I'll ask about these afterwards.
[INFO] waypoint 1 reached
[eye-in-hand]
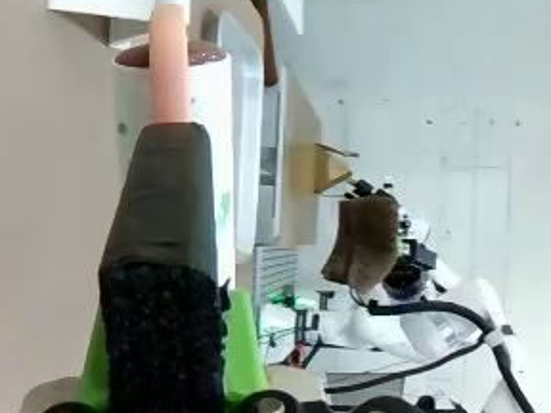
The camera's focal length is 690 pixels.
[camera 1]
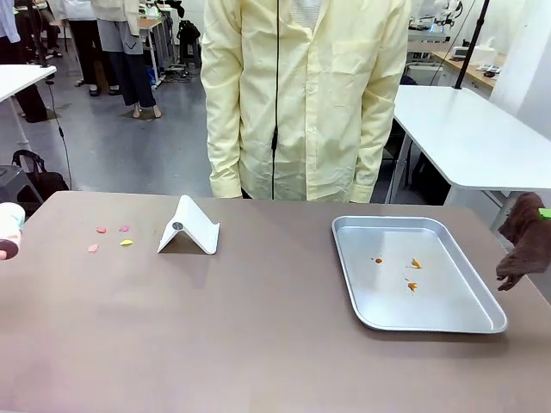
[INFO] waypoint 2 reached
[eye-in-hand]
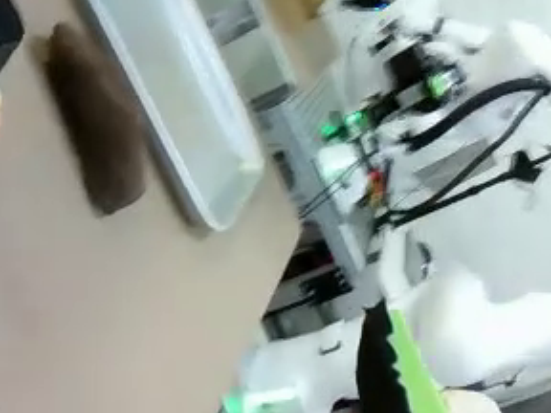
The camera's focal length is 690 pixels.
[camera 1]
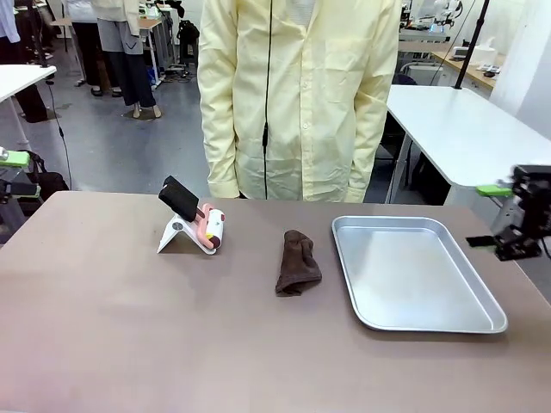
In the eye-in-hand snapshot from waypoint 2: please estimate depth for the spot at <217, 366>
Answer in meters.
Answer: Its depth is about 0.73 m.
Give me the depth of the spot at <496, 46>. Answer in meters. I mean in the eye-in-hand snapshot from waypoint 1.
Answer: Maybe 4.09 m.
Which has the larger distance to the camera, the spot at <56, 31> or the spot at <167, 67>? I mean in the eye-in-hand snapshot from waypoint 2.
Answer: The spot at <167, 67> sits farther back.
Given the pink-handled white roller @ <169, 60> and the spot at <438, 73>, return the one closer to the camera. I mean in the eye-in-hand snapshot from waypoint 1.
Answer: The pink-handled white roller @ <169, 60>.
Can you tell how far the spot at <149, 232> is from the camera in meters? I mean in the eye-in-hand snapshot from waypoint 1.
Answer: I'd estimate 0.11 m.
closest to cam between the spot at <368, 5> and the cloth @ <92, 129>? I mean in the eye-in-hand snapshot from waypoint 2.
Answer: That's the cloth @ <92, 129>.
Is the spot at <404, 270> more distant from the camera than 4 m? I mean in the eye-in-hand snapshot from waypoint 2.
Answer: Nope.
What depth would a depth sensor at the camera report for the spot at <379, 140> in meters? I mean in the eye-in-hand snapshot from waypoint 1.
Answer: 4.28 m from the camera.
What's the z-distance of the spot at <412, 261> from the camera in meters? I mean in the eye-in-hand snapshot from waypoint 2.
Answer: It's about 2.82 m away.
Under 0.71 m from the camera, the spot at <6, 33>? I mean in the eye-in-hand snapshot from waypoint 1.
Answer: Yep.
